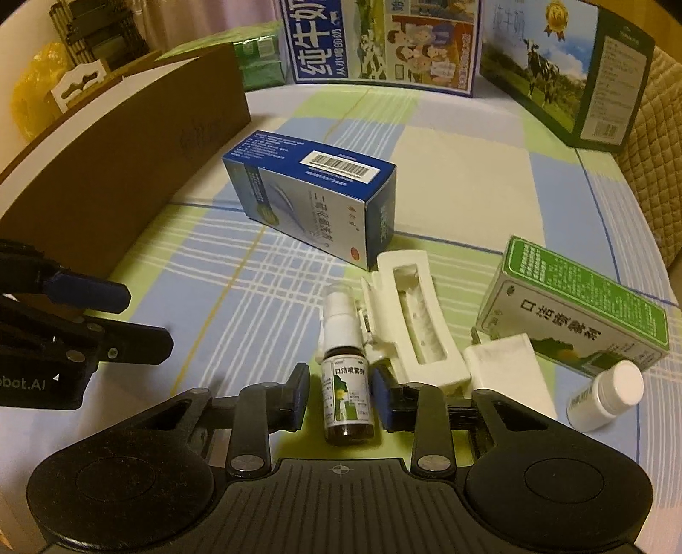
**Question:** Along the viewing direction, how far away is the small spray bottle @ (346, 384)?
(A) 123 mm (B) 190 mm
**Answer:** (A)

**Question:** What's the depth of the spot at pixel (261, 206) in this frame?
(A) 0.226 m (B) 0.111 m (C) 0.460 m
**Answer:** (A)

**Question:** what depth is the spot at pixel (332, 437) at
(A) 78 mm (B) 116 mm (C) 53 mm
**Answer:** (B)

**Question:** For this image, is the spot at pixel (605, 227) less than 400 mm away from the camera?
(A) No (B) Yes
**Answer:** (B)

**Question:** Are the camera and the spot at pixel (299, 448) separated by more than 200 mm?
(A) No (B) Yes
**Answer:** (A)

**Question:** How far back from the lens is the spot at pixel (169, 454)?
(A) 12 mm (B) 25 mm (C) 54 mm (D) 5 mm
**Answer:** (C)

